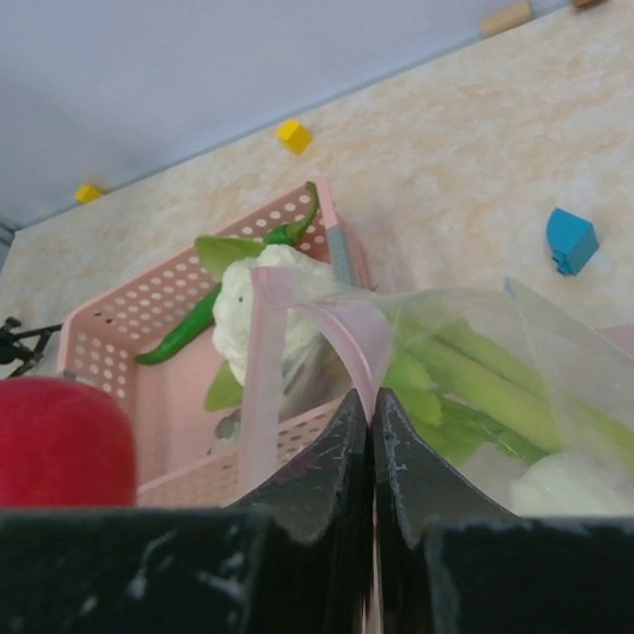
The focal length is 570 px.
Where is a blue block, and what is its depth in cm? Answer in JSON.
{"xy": [571, 237], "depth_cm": 39.7}
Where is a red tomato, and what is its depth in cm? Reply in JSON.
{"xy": [19, 443], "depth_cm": 15.3}
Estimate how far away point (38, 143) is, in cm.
76.0
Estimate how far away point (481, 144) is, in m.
0.52
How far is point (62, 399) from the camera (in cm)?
16.8
